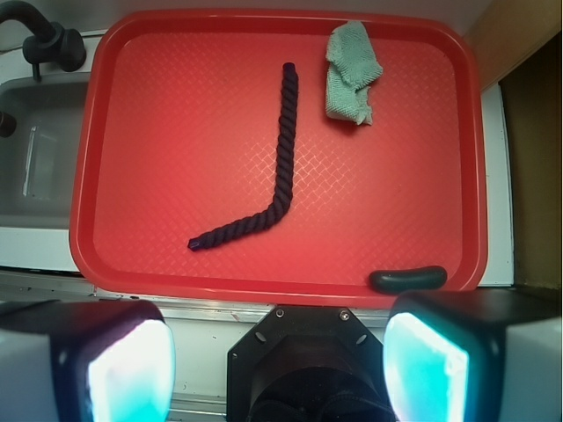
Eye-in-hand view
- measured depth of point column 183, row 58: 12.7 inches.
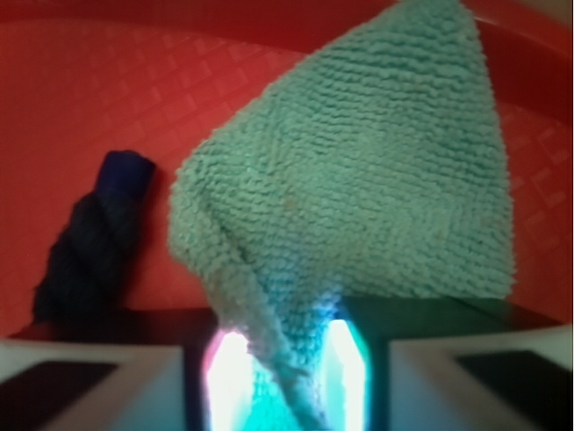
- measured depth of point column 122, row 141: 3.7 inches.
